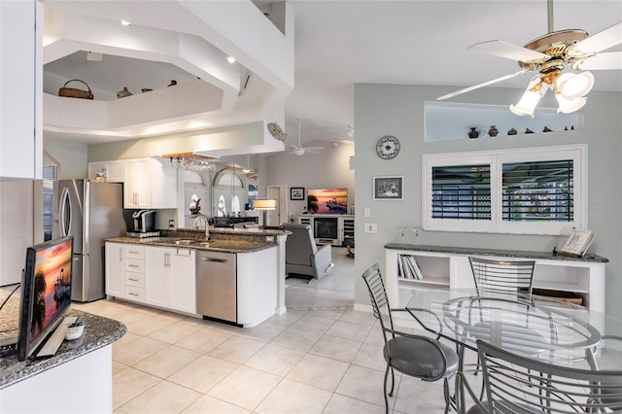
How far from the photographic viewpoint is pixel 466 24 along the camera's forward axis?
7.69 ft

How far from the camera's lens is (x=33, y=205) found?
4.71 meters

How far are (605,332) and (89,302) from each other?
5454mm

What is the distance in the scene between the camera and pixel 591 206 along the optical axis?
2.99 metres

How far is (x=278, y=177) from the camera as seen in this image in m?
10.4

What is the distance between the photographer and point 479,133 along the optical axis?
346cm

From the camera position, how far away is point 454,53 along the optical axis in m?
2.79

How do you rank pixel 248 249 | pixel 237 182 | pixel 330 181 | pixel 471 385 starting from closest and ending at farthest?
pixel 471 385
pixel 248 249
pixel 237 182
pixel 330 181

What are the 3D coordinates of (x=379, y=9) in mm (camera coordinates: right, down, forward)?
(525, -1515, 2258)

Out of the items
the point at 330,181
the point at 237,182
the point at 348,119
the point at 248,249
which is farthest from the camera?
the point at 330,181

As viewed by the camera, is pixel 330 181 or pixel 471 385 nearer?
pixel 471 385

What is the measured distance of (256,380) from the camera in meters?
2.35

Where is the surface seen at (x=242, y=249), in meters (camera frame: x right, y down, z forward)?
(-0.78, 0.48, 3.37)

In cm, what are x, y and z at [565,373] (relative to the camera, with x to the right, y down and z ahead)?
(82, 54, 95)

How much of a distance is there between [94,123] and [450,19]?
437cm

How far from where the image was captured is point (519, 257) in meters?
2.97

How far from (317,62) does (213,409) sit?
337cm

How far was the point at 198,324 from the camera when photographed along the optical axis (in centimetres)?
346

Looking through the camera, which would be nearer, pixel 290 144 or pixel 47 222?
pixel 47 222

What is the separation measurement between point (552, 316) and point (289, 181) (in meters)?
8.72

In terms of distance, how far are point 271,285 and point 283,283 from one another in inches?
8.1

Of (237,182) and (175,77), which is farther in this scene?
(237,182)

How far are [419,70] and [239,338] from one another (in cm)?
347
